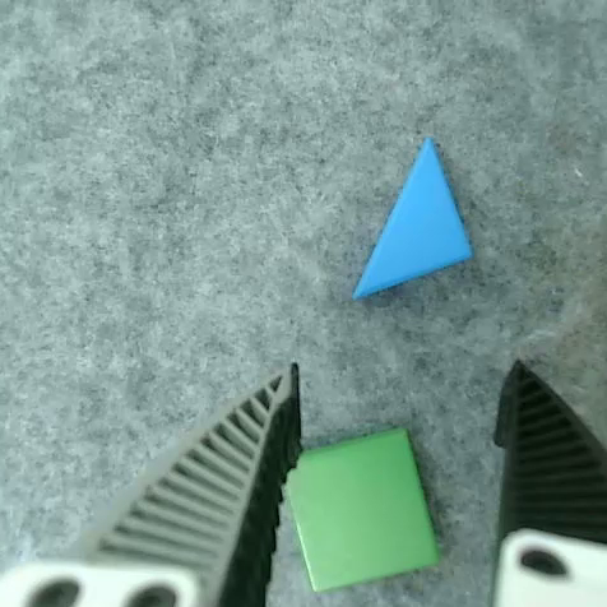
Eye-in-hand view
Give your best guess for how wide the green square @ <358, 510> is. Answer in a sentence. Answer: The physical width of the green square @ <358, 510> comes out to 3.4 centimeters.
